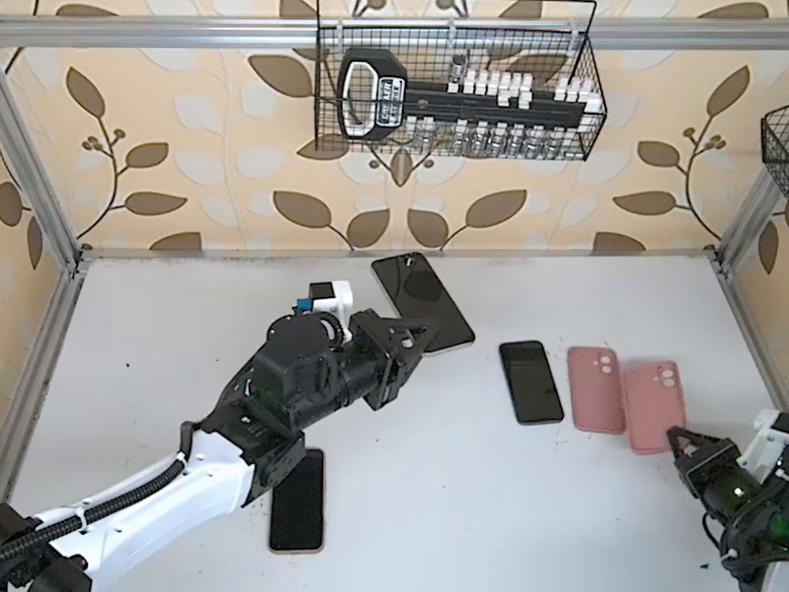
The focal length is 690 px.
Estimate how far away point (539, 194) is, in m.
1.172
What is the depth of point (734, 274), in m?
1.258
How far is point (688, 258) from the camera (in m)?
1.219
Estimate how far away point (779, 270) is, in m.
1.151
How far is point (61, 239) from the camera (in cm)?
121.7
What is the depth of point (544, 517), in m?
0.922
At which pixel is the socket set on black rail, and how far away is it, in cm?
(377, 95), 84.5 cm
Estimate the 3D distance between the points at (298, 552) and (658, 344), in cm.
65.0
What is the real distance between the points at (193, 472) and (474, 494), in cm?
49.6
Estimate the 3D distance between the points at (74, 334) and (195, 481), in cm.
68.1
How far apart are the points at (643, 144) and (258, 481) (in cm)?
84.0
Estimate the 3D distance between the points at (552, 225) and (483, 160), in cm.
18.5
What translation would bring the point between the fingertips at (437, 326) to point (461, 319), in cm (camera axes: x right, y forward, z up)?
2.9, 1.4, 0.7
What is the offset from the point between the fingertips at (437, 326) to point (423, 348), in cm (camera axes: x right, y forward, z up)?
-1.9, -3.7, -2.2
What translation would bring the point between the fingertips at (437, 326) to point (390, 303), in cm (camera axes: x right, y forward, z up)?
-5.1, 1.6, 2.5
